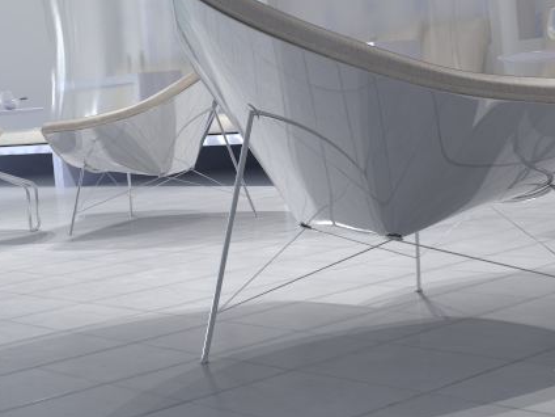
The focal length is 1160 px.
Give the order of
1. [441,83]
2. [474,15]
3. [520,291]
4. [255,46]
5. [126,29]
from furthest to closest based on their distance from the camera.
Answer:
[126,29] → [474,15] → [520,291] → [255,46] → [441,83]

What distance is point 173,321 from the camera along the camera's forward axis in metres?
2.66

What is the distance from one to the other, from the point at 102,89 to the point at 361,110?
6.13 metres

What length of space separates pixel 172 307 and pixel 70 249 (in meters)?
1.45

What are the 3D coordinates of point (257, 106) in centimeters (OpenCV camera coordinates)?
(-4, -19, 222)

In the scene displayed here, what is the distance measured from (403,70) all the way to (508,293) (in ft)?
3.03

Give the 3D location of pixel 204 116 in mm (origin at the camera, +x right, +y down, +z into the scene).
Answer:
(-300, -381, 4792)

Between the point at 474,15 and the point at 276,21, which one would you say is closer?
the point at 276,21

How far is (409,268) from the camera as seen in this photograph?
3.19m

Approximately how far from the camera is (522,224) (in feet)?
12.9

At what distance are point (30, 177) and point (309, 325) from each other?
24.0 feet

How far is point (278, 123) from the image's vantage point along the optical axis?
2.20 metres

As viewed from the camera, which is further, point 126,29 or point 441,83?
point 126,29

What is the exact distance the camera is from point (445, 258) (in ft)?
10.9

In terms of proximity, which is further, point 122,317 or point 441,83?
point 122,317

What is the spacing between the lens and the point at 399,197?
6.98ft

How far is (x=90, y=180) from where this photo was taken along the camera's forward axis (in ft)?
25.9

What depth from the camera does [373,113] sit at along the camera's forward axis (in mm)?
2030

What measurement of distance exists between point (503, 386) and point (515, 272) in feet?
3.66

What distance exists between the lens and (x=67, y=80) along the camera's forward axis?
7772 millimetres

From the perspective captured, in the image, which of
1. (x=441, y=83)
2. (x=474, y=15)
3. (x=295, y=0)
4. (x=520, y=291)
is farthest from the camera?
(x=474, y=15)

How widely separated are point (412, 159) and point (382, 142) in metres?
0.06

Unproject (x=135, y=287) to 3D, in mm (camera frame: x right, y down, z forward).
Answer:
(-391, 219, 3196)
